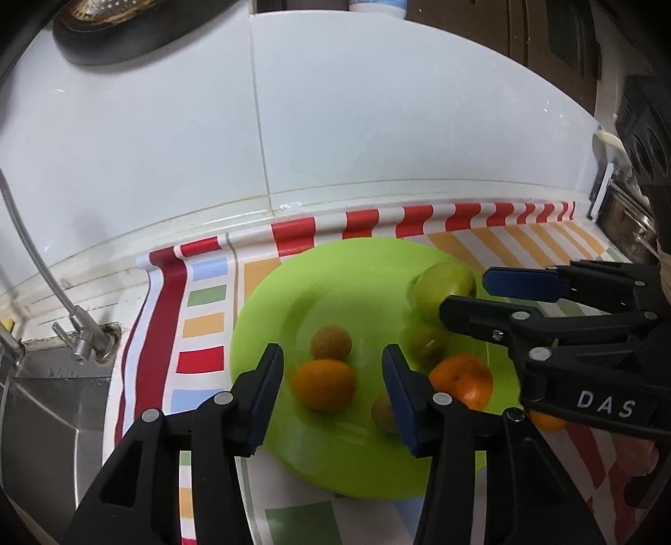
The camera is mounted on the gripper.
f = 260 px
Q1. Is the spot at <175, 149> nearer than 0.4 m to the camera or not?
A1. Yes.

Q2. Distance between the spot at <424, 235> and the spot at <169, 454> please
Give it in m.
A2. Around 0.306 m.

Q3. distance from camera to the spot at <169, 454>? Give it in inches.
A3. Around 2.2 in.

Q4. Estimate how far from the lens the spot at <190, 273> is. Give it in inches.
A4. Around 9.8 in.

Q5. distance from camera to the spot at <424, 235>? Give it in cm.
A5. Around 29.0 cm.

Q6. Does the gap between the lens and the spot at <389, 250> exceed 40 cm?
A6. No.

